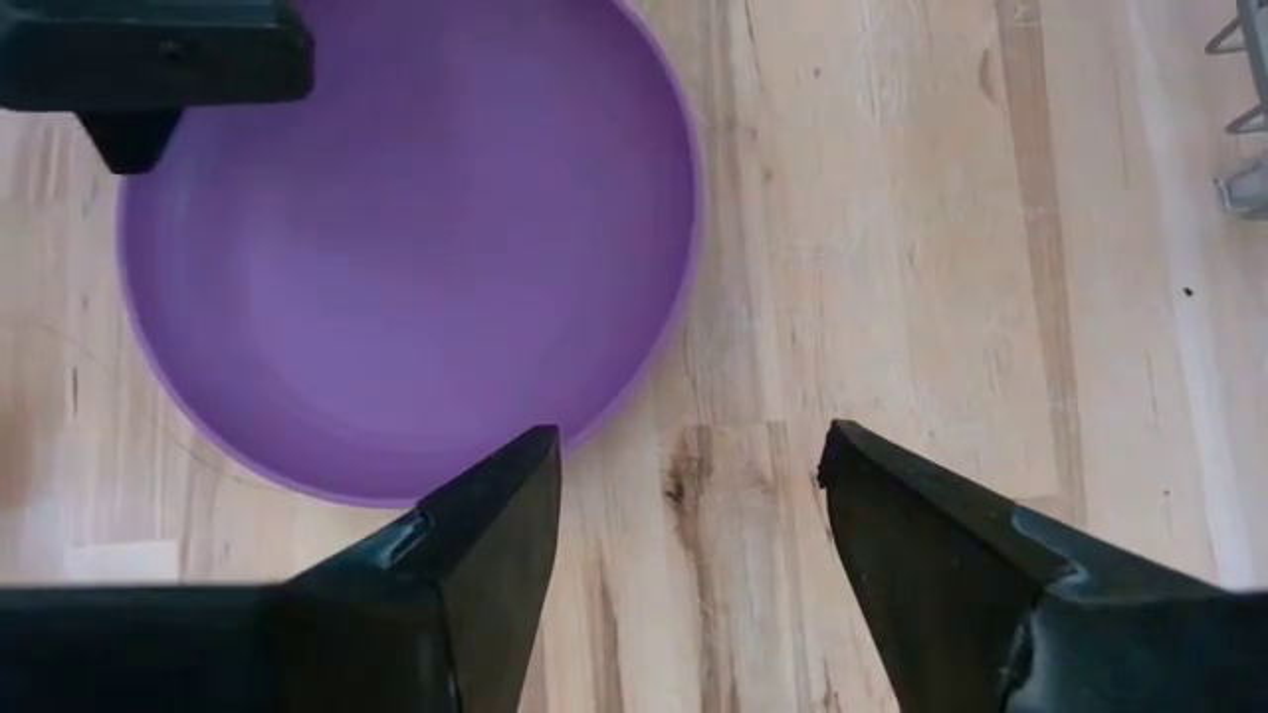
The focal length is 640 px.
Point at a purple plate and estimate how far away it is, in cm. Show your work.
Location: (407, 240)
Edges: (121, 253), (694, 253)
Size in the image = 694 - 121 = 573 px
Actual size ~ 19.4 cm
Depth = focal length * actual size / size in the image = 640 * 19.4 / 573 = 21.7 cm
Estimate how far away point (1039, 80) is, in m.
0.222
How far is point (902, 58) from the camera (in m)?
0.226
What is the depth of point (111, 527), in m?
0.232
